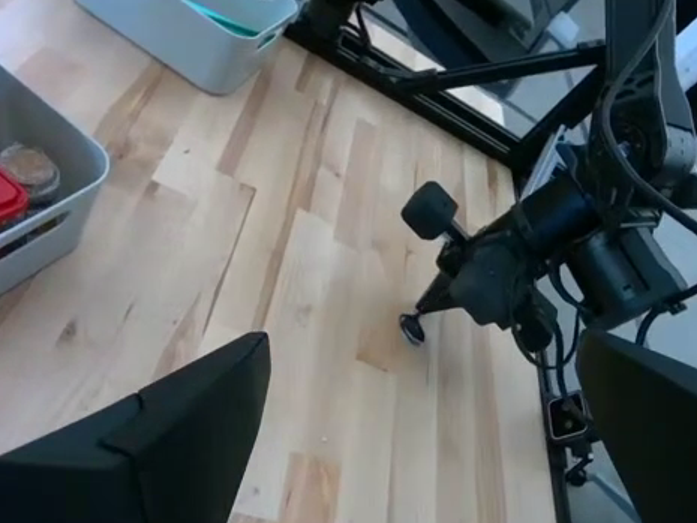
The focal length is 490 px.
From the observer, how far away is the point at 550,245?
1.273 feet

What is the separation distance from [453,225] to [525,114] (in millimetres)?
2496

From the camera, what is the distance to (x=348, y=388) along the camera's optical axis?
41.7 cm

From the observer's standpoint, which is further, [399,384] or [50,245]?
[399,384]

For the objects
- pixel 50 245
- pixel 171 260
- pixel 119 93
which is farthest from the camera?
pixel 119 93

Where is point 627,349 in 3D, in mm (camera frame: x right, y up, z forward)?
(54, -17, 89)

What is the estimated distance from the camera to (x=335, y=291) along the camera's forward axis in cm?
46.7

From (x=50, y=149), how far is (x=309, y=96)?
13.24 inches

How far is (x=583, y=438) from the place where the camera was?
457 mm

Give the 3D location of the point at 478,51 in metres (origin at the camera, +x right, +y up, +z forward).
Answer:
(0.446, 0.716, 1.630)

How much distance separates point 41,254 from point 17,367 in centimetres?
7.3

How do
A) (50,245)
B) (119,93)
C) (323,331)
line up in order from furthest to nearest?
1. (119,93)
2. (323,331)
3. (50,245)

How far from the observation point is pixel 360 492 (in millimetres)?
373

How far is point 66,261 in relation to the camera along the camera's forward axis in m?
0.364

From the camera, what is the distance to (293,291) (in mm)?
445

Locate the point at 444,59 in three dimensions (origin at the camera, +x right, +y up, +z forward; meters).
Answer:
(0.352, 0.740, 1.756)

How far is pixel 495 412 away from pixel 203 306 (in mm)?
302

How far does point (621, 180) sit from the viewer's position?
0.336 m

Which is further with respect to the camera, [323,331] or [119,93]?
[119,93]

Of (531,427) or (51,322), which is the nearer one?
(51,322)

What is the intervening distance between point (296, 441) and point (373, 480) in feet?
0.236

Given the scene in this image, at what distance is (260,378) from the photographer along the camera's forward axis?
10.1 cm
